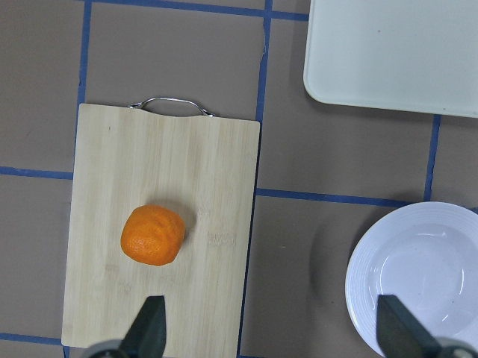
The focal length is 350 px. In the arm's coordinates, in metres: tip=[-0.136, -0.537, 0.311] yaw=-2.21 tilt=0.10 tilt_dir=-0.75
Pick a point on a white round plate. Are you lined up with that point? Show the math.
White round plate: pixel (417, 255)
Spot straight below the gripper: (250, 219)
Gap right in the picture ≈ 0.232 m
Gap up in the picture ≈ -0.057 m
Picture right, in the arm's axes = (cos(yaw), sin(yaw)) = (cos(-2.21), sin(-2.21)) = (-0.597, -0.803)
Picture up, in the arm's axes = (-sin(yaw), cos(yaw)) = (0.803, -0.597)
Move = gap right * picture right + gap up * picture up = 0.232 * (-0.597, -0.803) + (-0.057) * (0.803, -0.597) = (-0.184, -0.152) m
Goal = tip + move = (-0.136, -0.537) + (-0.184, -0.152) = (-0.320, -0.689) m
Distance to move = sqrt((-0.184)^2 + (-0.152)^2) = 0.239 m
Lined up (within 0.02 m)? 0.239 >= 0.02, so no
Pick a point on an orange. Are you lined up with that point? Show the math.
Orange: pixel (153, 230)
Spot straight below the gripper: (250, 219)
Gap right in the picture ≈ -0.115 m
Gap up in the picture ≈ -0.003 m
Picture right, in the arm's axes = (cos(yaw), sin(yaw)) = (cos(-2.21), sin(-2.21)) = (-0.597, -0.803)
Picture up, in the arm's axes = (-sin(yaw), cos(yaw)) = (0.803, -0.597)
Move = gap right * picture right + gap up * picture up = -0.115 * (-0.597, -0.803) + (-0.003) * (0.803, -0.597) = (0.066, 0.094) m
Goal = tip + move = (-0.136, -0.537) + (0.066, 0.094) = (-0.070, -0.443) m
Distance to move = sqrt(0.066^2 + 0.094^2) = 0.115 m
Lined up (within 0.02 m)? 0.115 >= 0.02, so no
